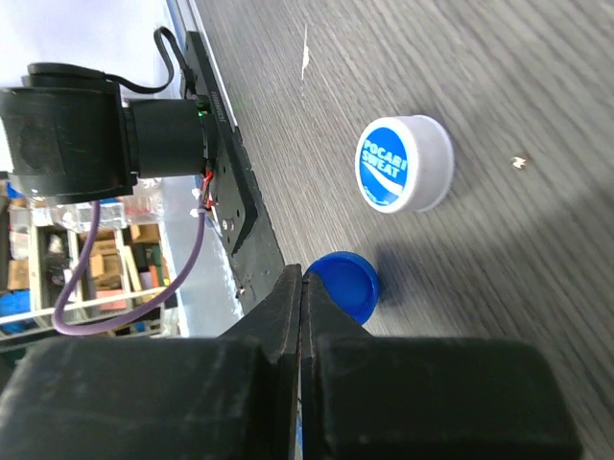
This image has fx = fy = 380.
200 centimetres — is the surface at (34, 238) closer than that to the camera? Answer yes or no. no
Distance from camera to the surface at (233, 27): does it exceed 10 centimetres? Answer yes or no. yes
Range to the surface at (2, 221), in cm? It's 279.4 centimetres away.
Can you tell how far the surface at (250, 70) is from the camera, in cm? It's roughly 23.9 centimetres from the lens.
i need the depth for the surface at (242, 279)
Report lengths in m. 0.305 metres from the camera.
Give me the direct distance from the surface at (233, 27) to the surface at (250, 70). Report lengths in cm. Approximately 4.4 centimetres.
